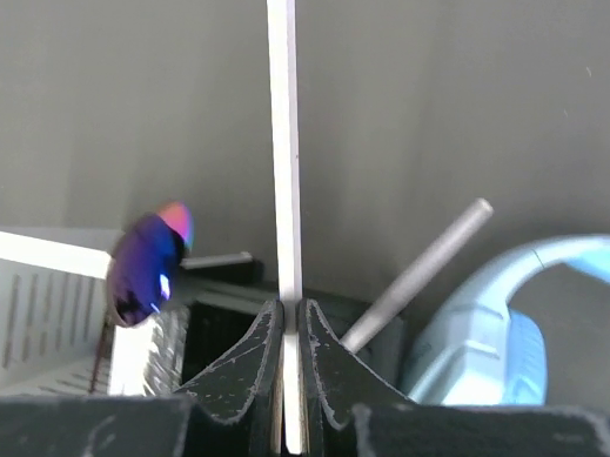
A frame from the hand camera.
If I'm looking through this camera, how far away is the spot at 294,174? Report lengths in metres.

It's 0.125 m away.

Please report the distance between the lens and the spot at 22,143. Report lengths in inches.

I'd estimate 14.7 in.

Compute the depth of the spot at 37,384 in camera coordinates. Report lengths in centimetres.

I'd say 25.0 cm.

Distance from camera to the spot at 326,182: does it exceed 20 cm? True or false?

true

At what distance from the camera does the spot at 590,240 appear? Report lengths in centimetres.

Close to 24.2 cm.

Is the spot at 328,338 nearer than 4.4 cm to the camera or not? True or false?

false

